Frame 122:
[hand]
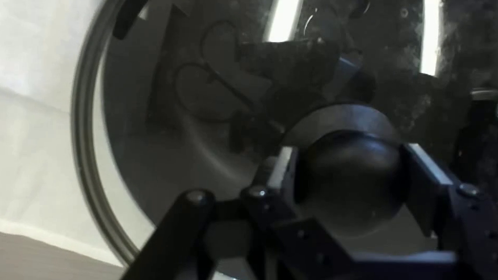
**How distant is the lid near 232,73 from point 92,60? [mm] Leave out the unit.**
68

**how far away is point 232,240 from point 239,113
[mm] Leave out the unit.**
94

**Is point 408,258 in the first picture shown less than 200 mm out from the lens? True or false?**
true

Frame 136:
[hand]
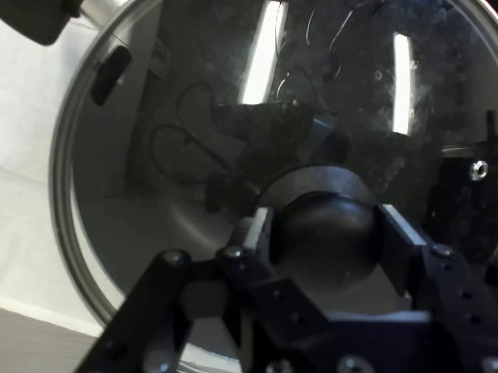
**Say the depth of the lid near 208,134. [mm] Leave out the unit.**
191

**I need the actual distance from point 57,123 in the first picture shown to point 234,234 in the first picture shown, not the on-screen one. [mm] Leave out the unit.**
252

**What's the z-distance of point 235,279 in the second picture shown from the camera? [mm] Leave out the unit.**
110

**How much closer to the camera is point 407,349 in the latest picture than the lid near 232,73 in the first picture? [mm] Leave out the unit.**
107

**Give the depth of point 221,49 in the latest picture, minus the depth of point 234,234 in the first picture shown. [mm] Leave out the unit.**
64

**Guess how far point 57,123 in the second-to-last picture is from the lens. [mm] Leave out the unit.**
317

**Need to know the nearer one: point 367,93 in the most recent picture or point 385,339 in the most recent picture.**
point 385,339 in the most recent picture

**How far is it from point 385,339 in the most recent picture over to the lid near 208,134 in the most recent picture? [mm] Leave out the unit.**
129

